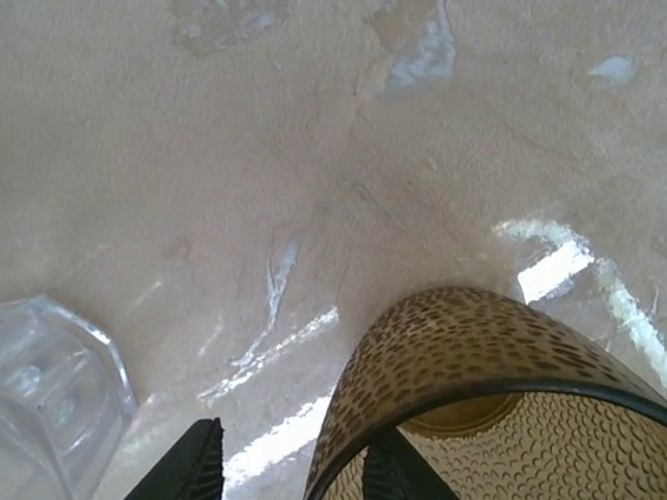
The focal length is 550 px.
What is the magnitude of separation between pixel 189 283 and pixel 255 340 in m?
0.027

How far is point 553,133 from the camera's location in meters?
0.147

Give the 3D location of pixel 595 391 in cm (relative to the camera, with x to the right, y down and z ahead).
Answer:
(3.8, 2.1, 8.2)

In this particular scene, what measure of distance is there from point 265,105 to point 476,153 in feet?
0.190

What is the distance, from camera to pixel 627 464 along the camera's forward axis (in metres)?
0.115

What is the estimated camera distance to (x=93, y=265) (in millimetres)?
162

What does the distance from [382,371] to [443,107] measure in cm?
7.6

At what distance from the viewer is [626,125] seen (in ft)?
0.479

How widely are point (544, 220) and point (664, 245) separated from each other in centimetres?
3.3

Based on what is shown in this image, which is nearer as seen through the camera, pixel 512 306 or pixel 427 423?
pixel 512 306

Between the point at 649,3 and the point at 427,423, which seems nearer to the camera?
the point at 649,3

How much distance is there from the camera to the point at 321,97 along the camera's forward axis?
0.147 meters

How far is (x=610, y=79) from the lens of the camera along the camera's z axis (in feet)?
0.471

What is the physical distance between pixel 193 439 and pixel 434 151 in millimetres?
99

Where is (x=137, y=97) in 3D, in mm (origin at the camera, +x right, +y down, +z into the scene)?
(-54, -42, 149)

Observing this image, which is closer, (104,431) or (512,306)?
(512,306)

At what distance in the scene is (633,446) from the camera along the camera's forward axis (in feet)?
0.382

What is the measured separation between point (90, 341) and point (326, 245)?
8.1 cm

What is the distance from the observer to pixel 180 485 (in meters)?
0.072

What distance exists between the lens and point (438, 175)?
0.496 feet

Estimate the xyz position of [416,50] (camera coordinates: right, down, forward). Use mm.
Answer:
(21, -51, 143)
